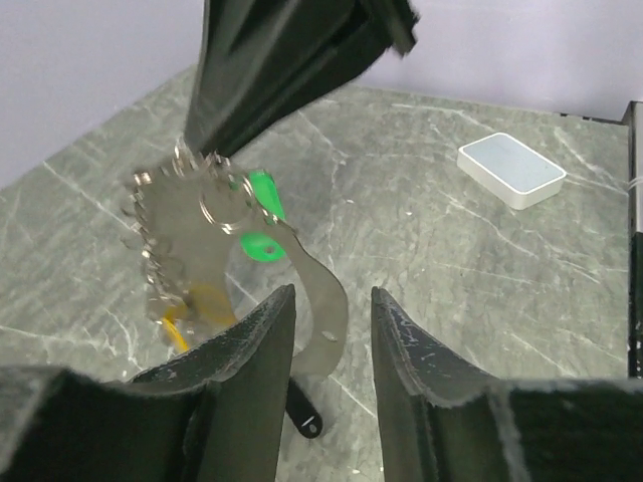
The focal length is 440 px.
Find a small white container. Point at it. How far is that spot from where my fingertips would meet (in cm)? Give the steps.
Where the fingertips would meet: at (332, 294), depth ≈ 14.9 cm
Small white container: at (515, 173), depth ≈ 46.6 cm
Forward = object depth − fingertip depth = 46.6 − 14.9 = 31.7 cm
Right of the fingertips ≈ 18.4 cm
Down from the fingertips ≈ -9.3 cm
Distance = √(forward² + right² + down²) = √(31.7² + 18.4² + (-9.3)²) = 37.8 cm
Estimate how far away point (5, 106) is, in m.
0.527
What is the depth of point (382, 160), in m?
0.534
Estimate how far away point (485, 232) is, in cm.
43.6
